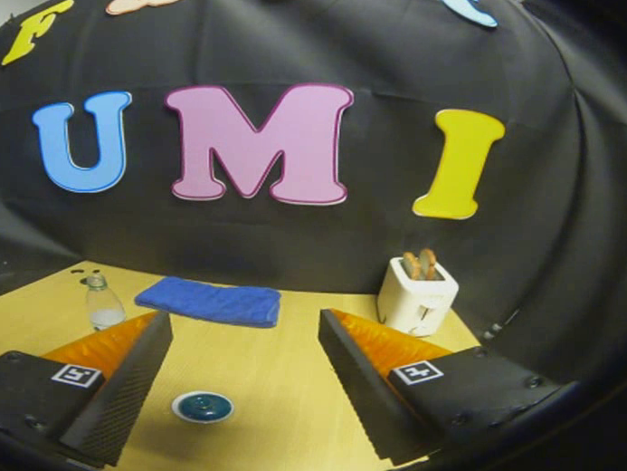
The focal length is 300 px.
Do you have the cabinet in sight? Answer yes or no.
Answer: no
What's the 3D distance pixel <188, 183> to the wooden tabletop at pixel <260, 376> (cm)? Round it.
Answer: 49
